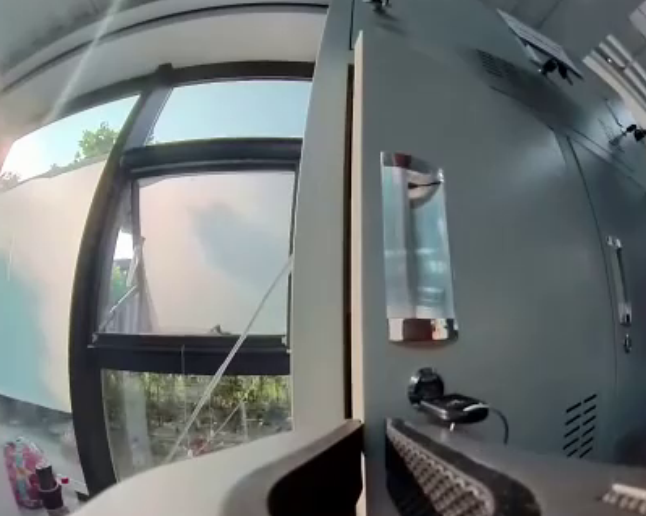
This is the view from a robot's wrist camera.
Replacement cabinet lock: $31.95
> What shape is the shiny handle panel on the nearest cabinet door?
It is a tall, narrow rectangle.
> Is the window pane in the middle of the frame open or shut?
Tilted open
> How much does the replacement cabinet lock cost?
The replacement cabinet lock costs $31.95.
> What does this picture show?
A gripper is in front of a grey metal cabinet with shiny handles and a key in its lock, next to a dark-framed window with greenery outside.
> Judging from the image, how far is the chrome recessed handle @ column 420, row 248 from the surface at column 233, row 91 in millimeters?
1598 mm.
